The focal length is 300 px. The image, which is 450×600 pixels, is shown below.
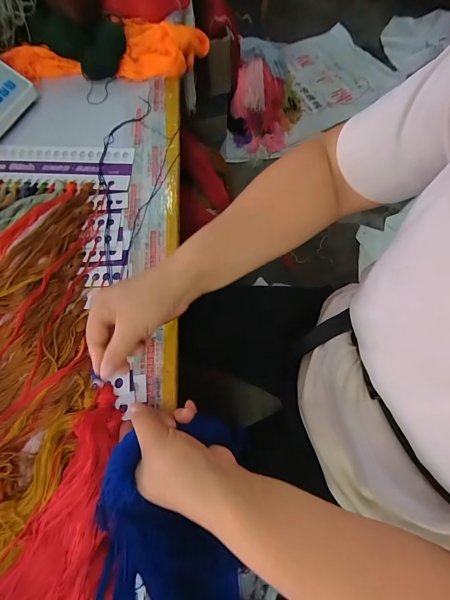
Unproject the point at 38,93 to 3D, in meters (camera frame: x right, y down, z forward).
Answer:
(-0.319, -0.354, 0.496)

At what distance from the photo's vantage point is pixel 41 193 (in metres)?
0.423

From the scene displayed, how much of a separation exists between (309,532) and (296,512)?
15 millimetres

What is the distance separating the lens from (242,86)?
1.170 m

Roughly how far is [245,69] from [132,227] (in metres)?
1.080

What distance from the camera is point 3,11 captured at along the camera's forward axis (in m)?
0.441

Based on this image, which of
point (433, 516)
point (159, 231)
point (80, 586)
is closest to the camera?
point (80, 586)

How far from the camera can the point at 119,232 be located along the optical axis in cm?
41.4

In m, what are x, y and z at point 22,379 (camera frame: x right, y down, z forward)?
(-0.222, 0.087, 0.328)

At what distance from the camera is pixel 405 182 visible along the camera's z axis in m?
0.274

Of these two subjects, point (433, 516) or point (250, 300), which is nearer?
point (433, 516)

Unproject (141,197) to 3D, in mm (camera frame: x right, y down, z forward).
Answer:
(-125, -152, 439)

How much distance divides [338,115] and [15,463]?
155.6 centimetres

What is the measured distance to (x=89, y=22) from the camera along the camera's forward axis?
0.470 m

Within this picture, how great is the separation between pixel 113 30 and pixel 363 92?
4.115ft

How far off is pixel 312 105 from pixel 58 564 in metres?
1.593

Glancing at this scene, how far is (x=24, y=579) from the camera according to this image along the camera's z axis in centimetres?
25.8

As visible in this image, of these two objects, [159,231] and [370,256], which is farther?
[370,256]

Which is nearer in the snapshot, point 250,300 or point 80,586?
point 80,586

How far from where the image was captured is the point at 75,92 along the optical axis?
0.507m

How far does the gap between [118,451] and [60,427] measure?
0.291 feet

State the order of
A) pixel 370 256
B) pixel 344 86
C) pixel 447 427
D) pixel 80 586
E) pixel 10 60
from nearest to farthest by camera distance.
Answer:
pixel 447 427 < pixel 80 586 < pixel 10 60 < pixel 370 256 < pixel 344 86

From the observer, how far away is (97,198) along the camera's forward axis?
0.431 meters
